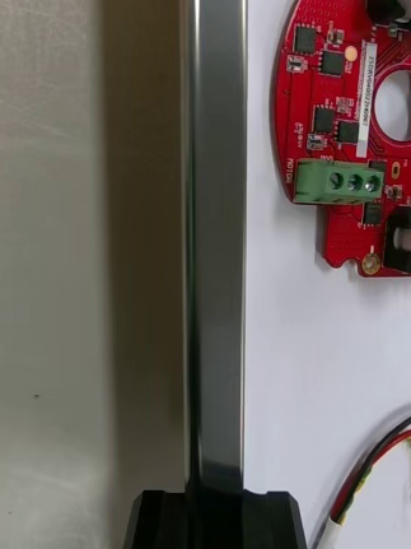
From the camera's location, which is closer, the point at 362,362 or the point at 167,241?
the point at 167,241

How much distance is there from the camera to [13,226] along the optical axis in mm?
97

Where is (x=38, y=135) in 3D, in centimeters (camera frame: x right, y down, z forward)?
(-3.2, -2.7, 9.6)

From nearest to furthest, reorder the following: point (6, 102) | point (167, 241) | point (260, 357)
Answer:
point (6, 102) → point (167, 241) → point (260, 357)

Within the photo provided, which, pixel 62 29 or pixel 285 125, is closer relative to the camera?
pixel 62 29

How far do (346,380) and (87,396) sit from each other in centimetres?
8.0

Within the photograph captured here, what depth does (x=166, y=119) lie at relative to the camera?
4.25 inches

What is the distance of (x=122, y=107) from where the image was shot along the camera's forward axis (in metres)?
0.103

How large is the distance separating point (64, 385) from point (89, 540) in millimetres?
40

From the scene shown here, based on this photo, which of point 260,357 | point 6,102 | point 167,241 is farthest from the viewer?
point 260,357

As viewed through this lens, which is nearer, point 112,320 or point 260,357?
point 112,320

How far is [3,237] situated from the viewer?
9.7 cm

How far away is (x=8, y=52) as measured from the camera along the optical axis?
0.298 ft

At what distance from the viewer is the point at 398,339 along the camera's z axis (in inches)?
6.22

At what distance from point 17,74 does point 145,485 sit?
96 millimetres

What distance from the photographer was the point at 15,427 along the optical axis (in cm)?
10.5

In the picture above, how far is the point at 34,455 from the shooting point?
0.355 feet

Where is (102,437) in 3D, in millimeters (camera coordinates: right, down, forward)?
(-23, 37, 115)

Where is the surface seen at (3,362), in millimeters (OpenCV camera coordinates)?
(-40, 17, 101)

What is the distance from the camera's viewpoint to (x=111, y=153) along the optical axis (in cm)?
10.4

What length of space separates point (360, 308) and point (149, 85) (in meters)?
0.088

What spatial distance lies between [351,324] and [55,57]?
0.345 feet

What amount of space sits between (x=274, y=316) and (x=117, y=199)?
5.4 centimetres
